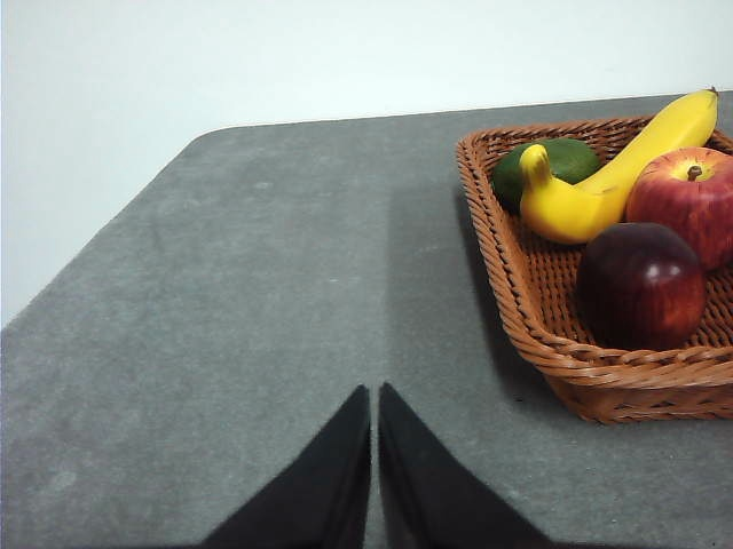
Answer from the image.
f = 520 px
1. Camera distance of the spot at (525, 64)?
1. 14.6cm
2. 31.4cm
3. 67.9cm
3. 67.9cm
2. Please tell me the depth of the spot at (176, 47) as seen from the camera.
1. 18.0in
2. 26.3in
2. 26.3in
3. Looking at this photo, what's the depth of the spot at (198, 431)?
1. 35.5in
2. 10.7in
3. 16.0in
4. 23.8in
2. 10.7in
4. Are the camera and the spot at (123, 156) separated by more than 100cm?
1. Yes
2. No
2. No
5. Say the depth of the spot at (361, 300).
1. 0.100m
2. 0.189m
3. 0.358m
3. 0.358m
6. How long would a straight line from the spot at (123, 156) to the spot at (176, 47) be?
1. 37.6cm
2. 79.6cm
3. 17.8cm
3. 17.8cm
